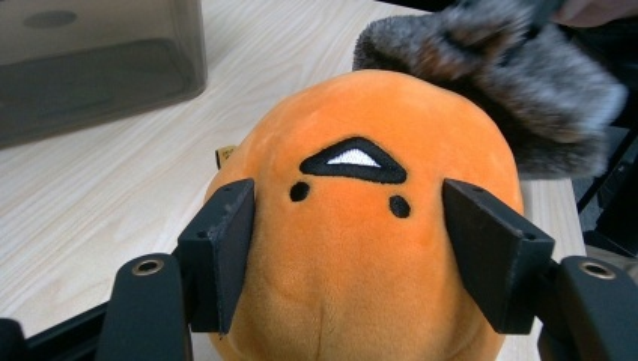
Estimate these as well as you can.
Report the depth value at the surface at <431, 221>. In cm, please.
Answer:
8.5 centimeters.
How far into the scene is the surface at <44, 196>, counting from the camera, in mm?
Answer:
193 millimeters.
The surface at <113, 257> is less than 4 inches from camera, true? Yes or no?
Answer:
No.
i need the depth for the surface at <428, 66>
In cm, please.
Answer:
14.1 centimeters.
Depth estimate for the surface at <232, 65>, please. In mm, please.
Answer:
307 millimeters.
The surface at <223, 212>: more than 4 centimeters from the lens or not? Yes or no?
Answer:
Yes.
